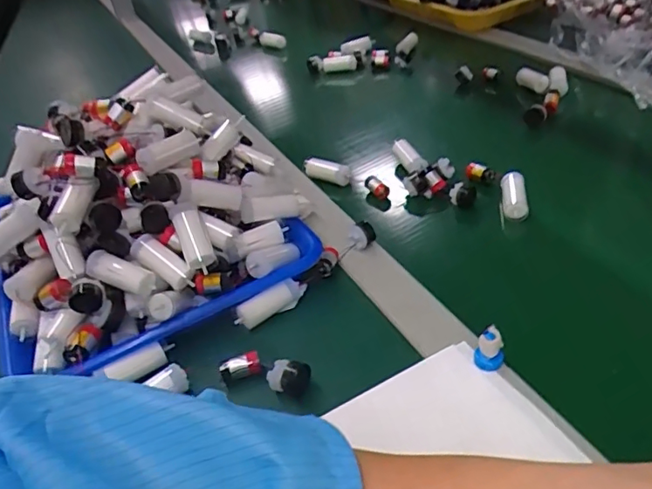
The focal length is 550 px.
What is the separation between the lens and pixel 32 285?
42.1 centimetres

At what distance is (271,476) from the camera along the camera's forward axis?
0.24 meters

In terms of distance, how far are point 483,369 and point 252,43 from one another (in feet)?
2.67

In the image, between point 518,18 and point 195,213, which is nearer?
point 195,213

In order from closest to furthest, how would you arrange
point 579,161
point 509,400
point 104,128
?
1. point 509,400
2. point 104,128
3. point 579,161

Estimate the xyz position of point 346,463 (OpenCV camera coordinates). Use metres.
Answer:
(0.009, 0.101, 0.254)

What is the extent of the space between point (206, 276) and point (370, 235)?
0.15 m

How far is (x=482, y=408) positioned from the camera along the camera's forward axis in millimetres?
358

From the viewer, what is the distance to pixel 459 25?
873 millimetres

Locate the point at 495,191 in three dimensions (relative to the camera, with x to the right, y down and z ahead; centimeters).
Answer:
(17.0, -5.3, 54.4)

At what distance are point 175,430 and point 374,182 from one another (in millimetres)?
350

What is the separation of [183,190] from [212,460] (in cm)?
21.7

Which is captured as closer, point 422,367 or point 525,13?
point 422,367

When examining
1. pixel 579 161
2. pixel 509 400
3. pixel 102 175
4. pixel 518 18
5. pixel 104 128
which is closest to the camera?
pixel 509 400

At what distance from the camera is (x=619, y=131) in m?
0.73

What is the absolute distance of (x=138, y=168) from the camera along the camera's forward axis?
1.346 feet

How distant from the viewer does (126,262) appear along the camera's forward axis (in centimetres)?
40.7

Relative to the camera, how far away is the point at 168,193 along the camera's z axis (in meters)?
0.40

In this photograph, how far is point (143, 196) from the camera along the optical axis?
0.41 meters

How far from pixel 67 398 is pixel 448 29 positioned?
0.83m

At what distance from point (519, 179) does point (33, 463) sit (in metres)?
0.44

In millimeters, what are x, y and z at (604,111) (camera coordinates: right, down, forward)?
(375, -179, 728)

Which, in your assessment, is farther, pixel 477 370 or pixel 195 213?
pixel 195 213
